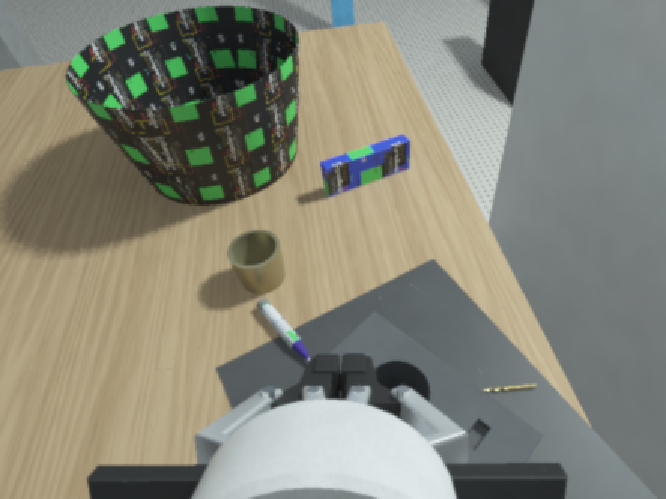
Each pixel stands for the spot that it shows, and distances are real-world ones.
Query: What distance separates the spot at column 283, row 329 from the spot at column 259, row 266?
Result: about 6cm
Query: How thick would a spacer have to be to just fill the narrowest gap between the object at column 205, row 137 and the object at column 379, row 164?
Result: about 6cm
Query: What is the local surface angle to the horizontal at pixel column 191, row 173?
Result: about 79 deg
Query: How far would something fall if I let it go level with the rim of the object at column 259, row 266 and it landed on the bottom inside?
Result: about 4cm
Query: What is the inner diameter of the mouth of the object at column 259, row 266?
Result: about 4cm
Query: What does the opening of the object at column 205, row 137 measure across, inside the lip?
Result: about 26cm
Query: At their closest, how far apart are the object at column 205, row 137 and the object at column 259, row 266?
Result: about 10cm
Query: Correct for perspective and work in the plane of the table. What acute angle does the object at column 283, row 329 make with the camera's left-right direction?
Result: about 53 deg
